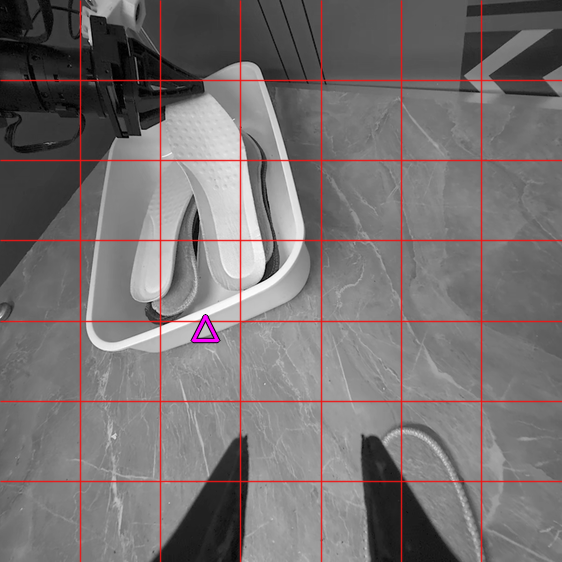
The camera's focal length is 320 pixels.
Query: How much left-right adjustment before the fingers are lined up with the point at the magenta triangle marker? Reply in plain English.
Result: Looks like 102 mm left.
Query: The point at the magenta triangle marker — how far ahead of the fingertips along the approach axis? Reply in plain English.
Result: 198 mm.
